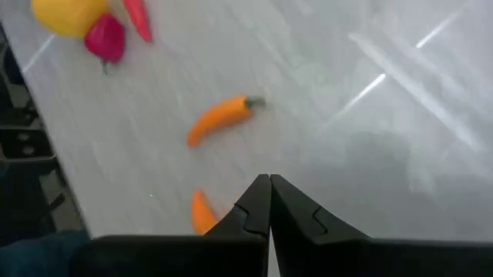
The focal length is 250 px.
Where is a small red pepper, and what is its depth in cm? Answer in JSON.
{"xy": [105, 37], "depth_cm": 20.8}
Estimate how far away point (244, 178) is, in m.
0.163
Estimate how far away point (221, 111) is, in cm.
15.8
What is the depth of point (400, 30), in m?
0.129
